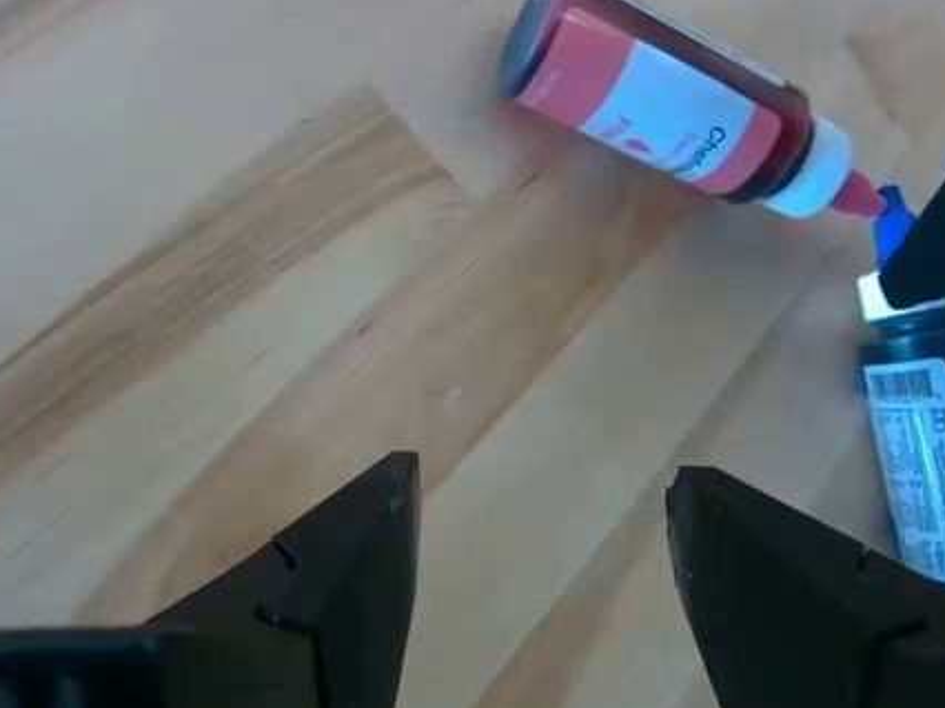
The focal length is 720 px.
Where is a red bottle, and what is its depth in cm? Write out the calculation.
Pixel: (679, 118)
Endpoints: (678, 181), (745, 61)
Size in the image = sqrt((745 - 678)^2 + (181 - 61)^2) = 137 px
Real size ≈ 3.3 cm
Depth = focal length * real size / size in the image = 720 * 3.3 / 137 = 17.3 cm
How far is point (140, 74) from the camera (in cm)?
16.1
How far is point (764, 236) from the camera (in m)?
0.220
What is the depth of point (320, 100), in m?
0.174
